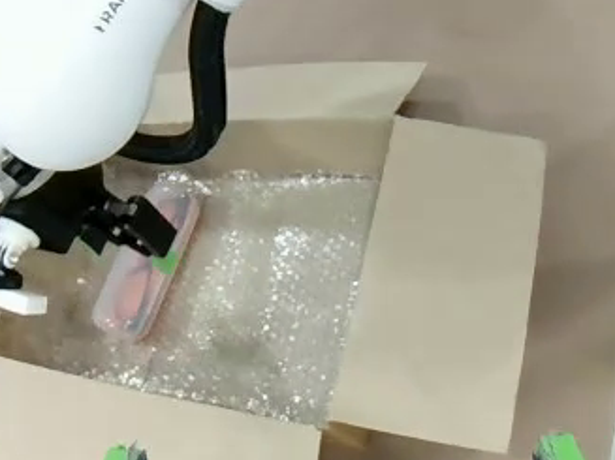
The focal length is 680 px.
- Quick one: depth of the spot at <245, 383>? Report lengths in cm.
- 57.9 centimeters
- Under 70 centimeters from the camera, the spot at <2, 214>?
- Yes
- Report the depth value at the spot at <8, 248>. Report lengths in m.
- 0.483 meters
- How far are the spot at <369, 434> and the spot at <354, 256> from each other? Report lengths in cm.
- 15.7 centimeters
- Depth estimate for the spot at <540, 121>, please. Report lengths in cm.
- 60.5 centimeters
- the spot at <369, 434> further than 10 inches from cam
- Yes
